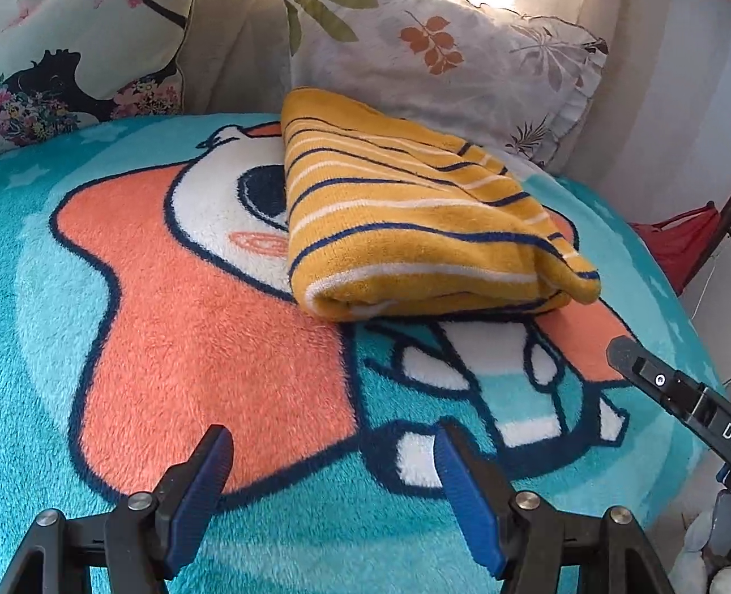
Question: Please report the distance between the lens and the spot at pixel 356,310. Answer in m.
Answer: Approximately 0.169m.

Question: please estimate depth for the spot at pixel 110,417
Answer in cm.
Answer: Approximately 11.3cm.

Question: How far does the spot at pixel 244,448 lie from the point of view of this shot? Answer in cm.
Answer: Approximately 12.5cm.

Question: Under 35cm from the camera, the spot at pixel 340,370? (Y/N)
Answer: Y.

